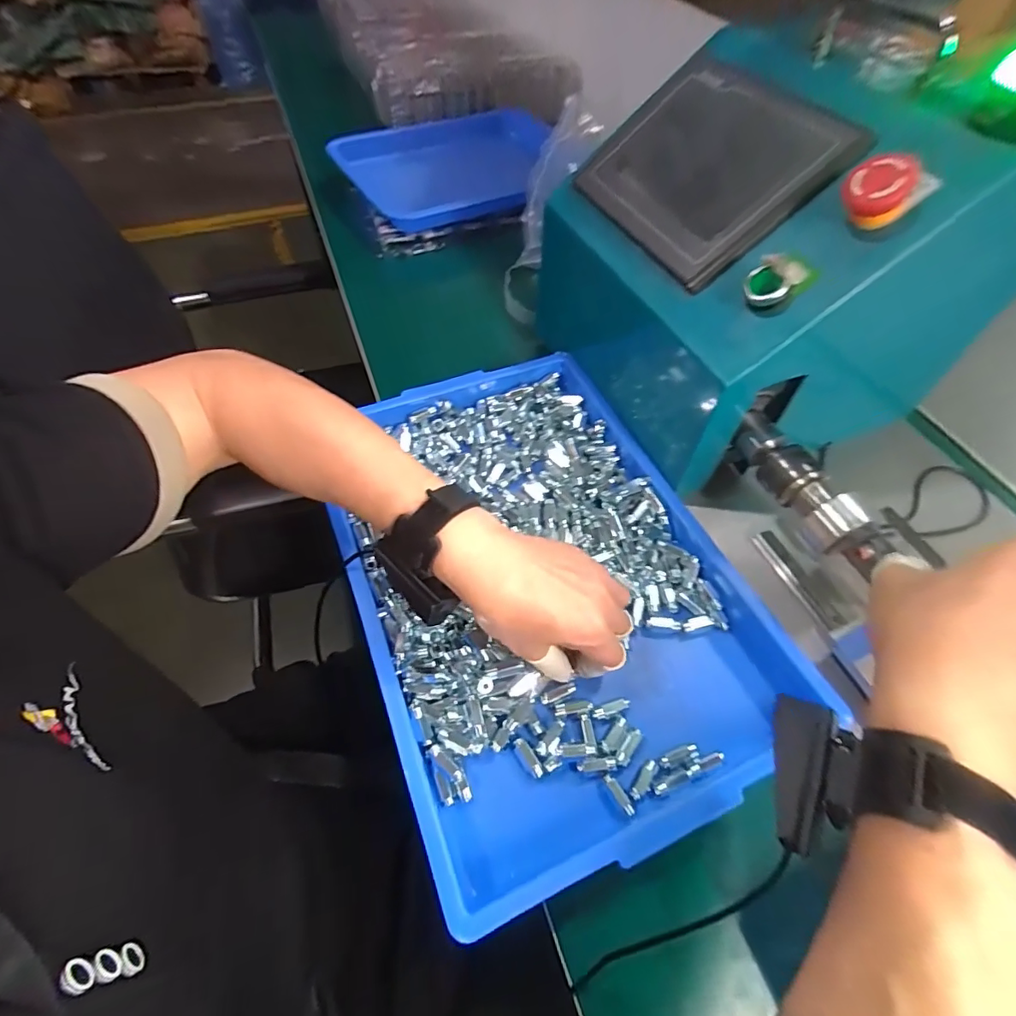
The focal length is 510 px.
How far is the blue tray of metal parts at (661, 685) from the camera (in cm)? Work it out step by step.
Edges: (408, 389), (639, 863)
Actual span ≈ 44.5 cm
Span in pixels = √((639 − 408)² + (863 − 389)²) = 527 px
Depth = focal length × actual span / span in pixels = 510 × 44.5 / 527 = 43.1 cm
